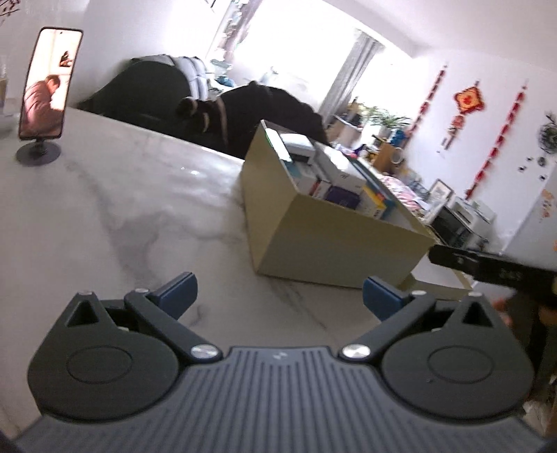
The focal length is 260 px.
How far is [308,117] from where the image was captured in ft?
3.674

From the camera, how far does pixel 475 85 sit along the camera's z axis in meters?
2.150

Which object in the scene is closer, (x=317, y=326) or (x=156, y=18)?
(x=317, y=326)

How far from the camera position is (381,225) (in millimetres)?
292

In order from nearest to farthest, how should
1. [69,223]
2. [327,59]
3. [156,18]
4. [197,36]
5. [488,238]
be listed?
1. [69,223]
2. [156,18]
3. [488,238]
4. [197,36]
5. [327,59]

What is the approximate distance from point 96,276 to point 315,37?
17.026 ft

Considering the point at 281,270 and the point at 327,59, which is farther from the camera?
the point at 327,59

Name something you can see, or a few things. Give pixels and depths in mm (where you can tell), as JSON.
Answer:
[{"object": "stand", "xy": [39, 153]}, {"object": "box", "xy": [331, 244], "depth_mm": 293}]

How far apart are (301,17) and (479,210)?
14.141ft

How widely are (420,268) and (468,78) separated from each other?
323.1 cm

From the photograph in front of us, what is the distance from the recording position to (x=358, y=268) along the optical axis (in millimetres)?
328

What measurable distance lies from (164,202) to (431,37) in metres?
4.149

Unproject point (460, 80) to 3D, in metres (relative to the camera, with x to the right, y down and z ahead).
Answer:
(2.295, -1.733, 2.396)

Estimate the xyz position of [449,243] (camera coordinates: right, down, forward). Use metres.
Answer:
(1.500, 0.244, 1.953)

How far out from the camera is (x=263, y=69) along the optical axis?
4.316 metres

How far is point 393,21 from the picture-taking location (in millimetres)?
2890

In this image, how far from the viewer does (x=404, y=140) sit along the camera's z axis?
3260mm

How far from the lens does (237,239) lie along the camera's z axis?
344 mm
